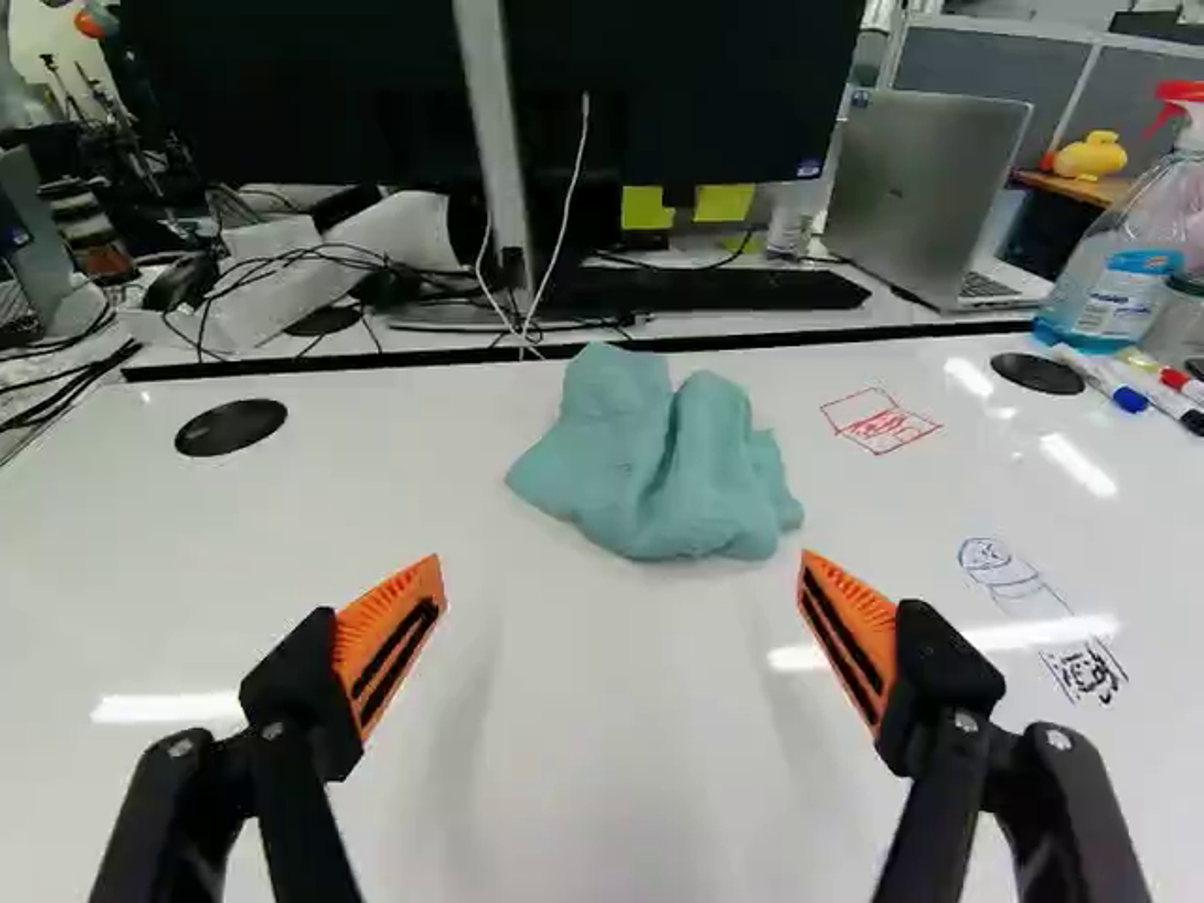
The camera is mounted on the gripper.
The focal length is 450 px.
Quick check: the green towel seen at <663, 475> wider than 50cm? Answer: no
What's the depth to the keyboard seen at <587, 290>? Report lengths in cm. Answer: 57.6cm
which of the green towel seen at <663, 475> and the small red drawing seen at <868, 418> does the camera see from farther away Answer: the small red drawing
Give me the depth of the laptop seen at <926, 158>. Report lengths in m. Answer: 0.568m
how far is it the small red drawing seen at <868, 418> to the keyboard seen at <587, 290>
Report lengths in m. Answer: 0.363m
